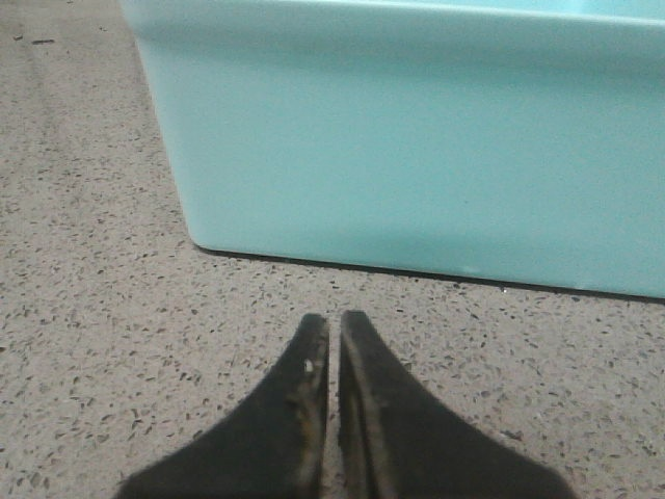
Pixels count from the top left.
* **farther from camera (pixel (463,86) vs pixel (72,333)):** Pixel (72,333).
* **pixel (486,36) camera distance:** 14.5 cm.
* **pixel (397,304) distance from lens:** 19.6 cm.
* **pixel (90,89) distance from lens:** 36.1 cm.
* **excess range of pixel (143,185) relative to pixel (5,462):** 11.8 cm.
